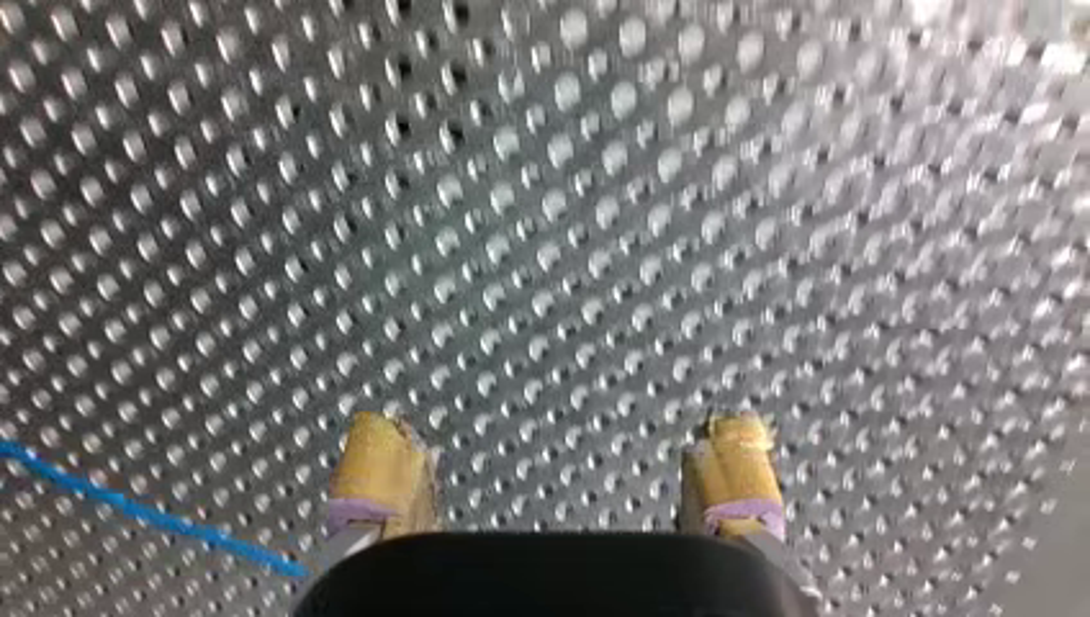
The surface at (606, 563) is 21.5 cm above the table.
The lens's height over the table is 28.0 cm.
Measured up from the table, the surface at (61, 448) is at 0.0 cm.
